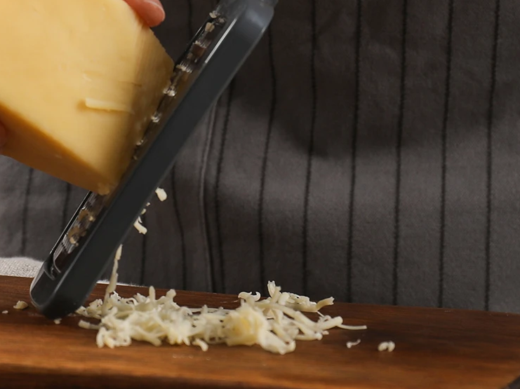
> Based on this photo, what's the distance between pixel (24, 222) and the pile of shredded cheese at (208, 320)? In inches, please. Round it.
Straight line: 15 inches.
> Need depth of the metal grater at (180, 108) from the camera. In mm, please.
856 millimetres from the camera.
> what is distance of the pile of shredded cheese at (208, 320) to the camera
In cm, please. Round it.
Maybe 86 centimetres.
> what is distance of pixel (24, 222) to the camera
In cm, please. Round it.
Maybe 123 centimetres.
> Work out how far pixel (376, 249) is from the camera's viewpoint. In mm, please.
About 1128 millimetres from the camera.
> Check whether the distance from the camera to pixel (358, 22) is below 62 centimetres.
No
